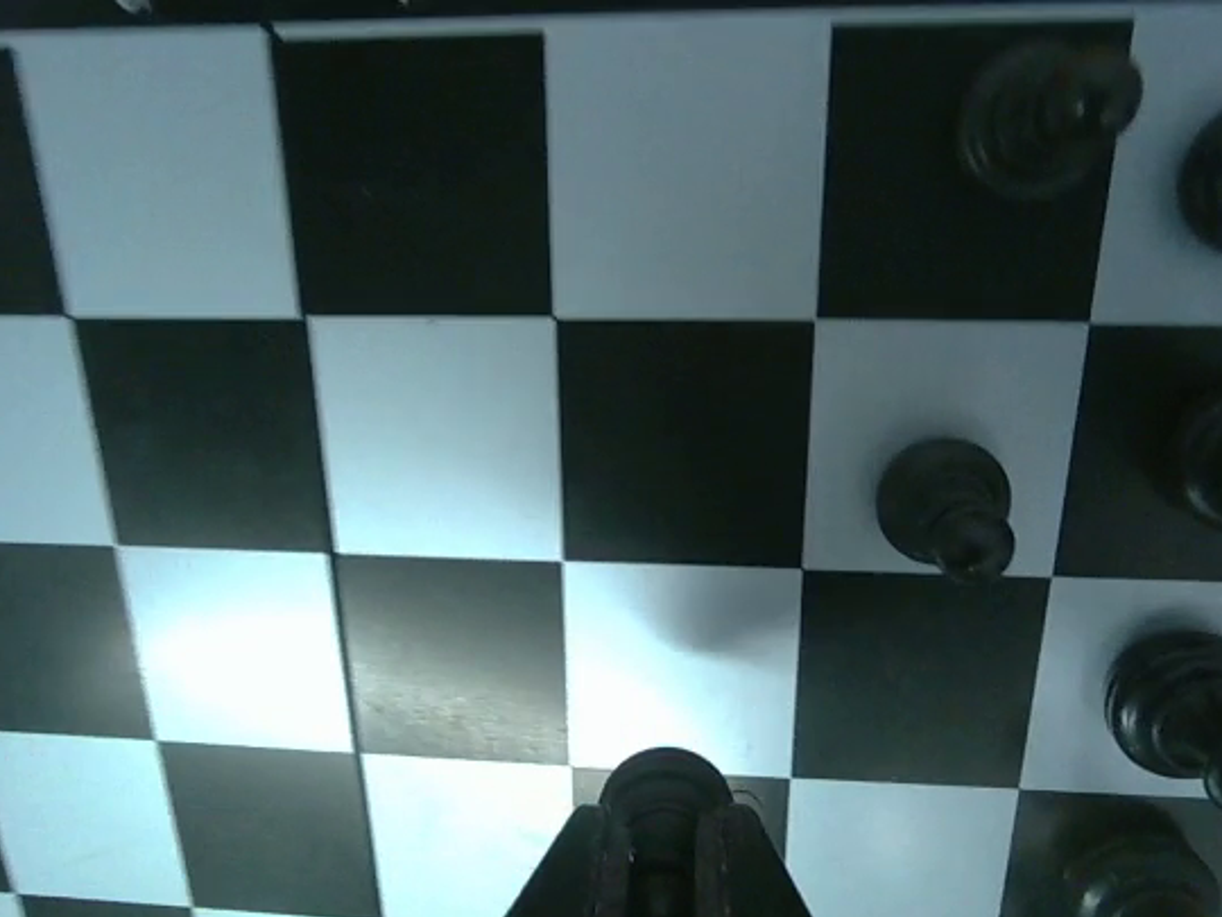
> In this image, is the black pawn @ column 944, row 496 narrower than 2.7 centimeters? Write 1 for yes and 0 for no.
1
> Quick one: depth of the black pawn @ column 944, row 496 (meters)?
I'd estimate 0.098 meters.
